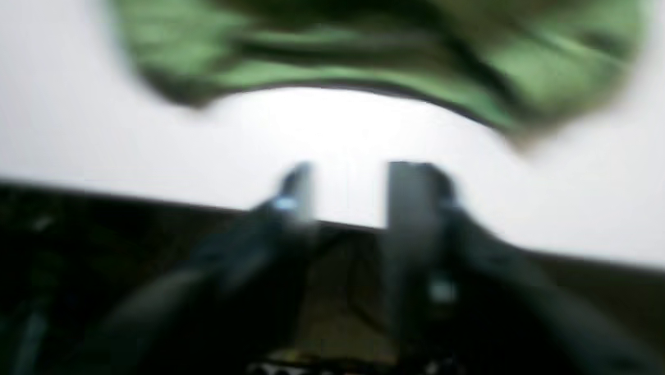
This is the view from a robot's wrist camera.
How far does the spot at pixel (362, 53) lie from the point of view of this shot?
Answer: ~21.0 centimetres
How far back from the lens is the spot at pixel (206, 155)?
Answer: ~20.6 centimetres
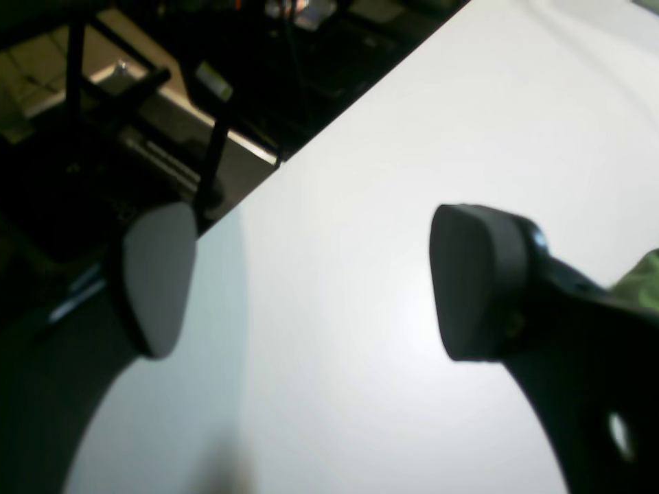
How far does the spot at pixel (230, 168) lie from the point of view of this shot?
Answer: ~88.5 centimetres
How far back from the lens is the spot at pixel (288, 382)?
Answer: ~22.7 centimetres
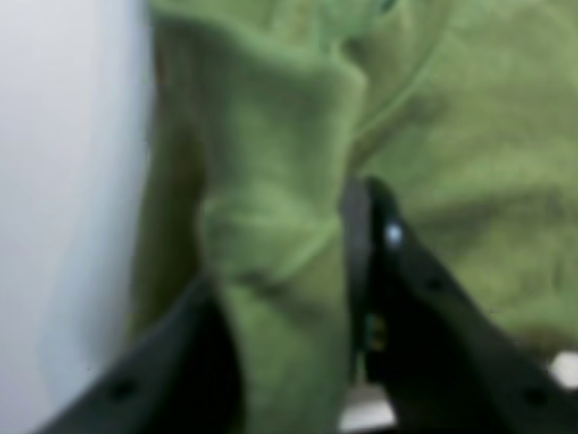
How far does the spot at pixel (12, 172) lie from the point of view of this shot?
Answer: ~12.4 centimetres
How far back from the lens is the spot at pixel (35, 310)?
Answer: ~12.3 centimetres
